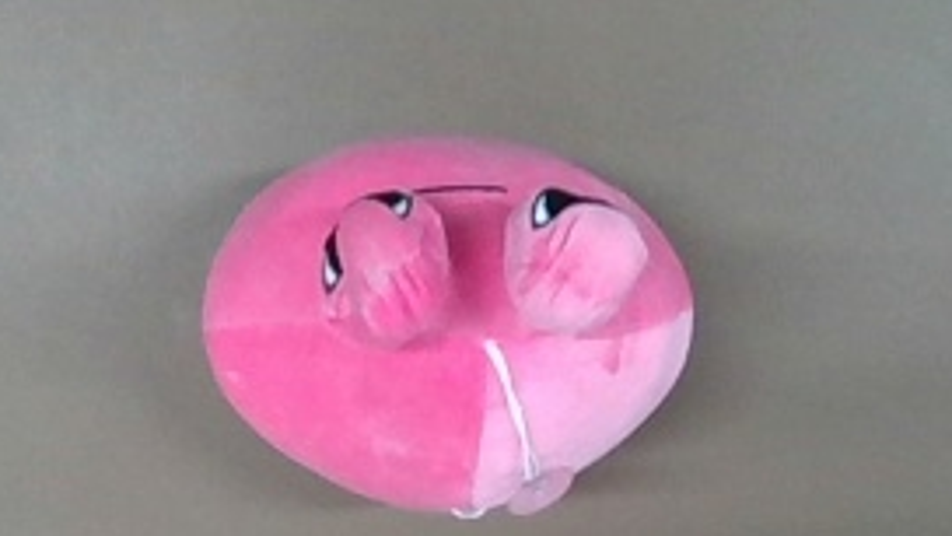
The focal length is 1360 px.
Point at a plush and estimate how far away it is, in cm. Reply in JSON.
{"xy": [449, 317], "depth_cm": 46.0}
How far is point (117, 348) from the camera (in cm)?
61.4
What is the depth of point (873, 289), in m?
0.607
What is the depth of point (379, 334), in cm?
45.6
